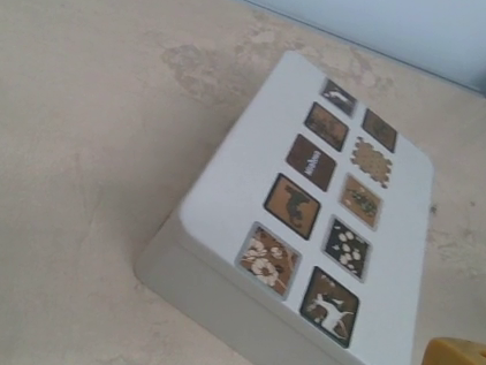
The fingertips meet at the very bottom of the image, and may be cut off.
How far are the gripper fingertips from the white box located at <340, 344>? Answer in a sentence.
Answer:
The gap from the gripper tips to the white box located at <340, 344> is around 20.1 centimeters.
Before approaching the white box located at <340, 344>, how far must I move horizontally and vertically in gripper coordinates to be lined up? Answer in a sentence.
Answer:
To line the gripper up with the white box located at <340, 344> in its own frame, it should move 8.8 centimeters to the right and 12.3 centimeters down.
